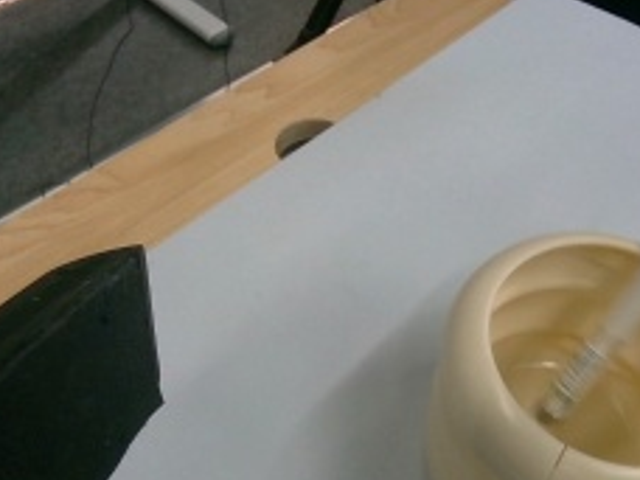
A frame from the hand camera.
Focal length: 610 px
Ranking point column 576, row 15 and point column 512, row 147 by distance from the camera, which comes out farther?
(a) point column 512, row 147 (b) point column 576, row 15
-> b
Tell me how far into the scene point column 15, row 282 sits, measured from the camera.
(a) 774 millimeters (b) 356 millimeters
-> b
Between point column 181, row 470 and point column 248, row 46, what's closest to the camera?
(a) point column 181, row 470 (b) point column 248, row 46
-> a
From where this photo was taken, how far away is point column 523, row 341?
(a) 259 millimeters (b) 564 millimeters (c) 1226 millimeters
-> a
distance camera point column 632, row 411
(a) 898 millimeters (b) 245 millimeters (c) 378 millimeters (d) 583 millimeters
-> b
